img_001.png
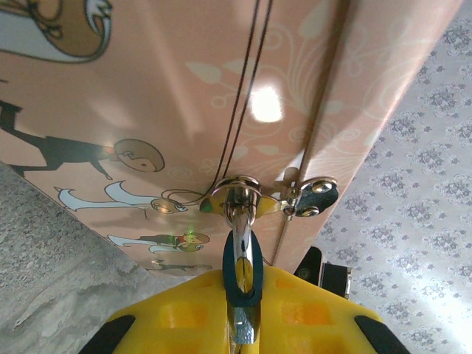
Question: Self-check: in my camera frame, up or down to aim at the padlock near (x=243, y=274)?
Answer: up

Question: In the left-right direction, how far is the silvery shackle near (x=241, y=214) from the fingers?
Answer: 0.1 cm left

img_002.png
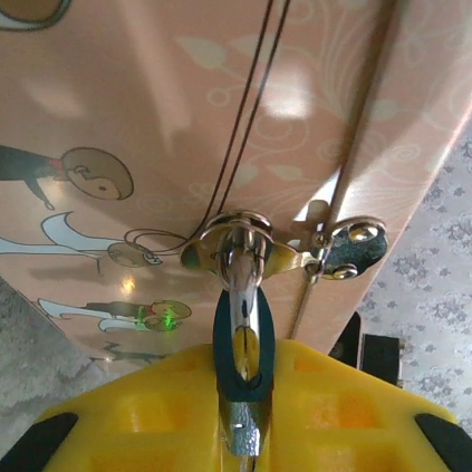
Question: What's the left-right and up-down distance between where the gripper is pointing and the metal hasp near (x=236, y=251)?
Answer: 0.2 cm left, 2.8 cm up

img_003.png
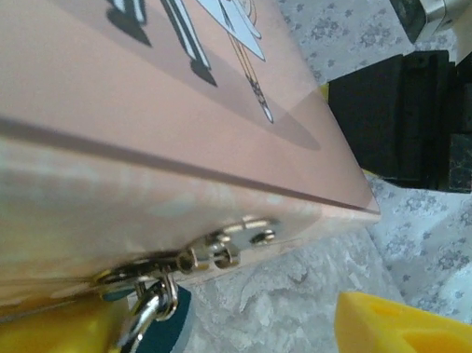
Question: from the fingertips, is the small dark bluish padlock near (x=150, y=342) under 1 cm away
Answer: no

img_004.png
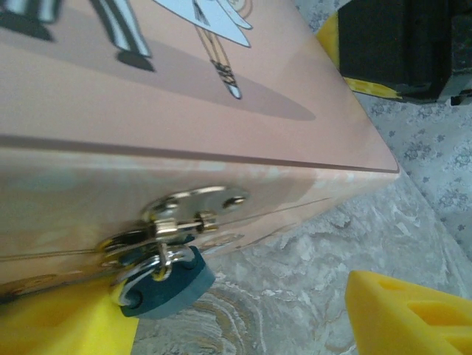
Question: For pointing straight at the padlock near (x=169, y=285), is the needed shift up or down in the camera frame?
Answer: up

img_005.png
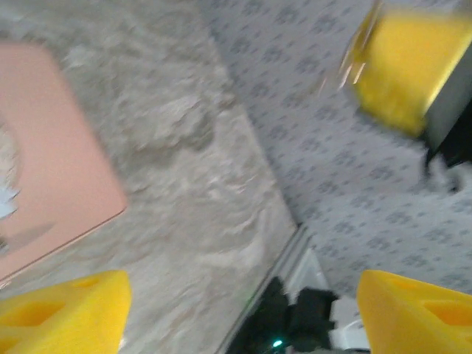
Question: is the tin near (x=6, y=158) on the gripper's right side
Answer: no

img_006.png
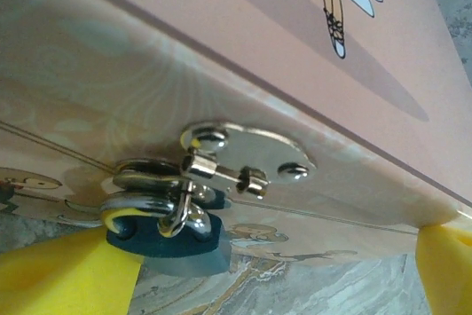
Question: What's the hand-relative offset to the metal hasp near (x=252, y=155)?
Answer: 0.5 cm left, 3.9 cm up, 1.8 cm back

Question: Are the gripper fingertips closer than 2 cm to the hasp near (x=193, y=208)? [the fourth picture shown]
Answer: no

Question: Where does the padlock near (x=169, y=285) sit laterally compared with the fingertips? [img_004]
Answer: 1.9 cm left

